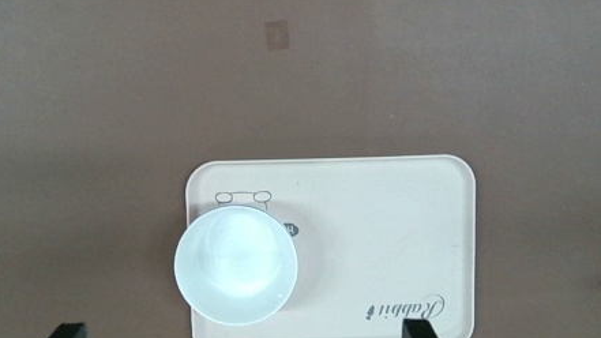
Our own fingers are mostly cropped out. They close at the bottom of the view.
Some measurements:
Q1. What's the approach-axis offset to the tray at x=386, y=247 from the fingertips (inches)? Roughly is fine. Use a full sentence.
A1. The forward offset of the tray at x=386, y=247 from the gripper's fingertips along the gripper's axis is 16 inches.

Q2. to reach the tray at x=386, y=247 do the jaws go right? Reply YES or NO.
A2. YES

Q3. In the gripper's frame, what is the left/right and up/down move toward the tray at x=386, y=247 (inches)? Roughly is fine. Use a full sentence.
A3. To line the gripper up with the tray at x=386, y=247 in its own frame, it should move 5 inches right and 4 inches down.

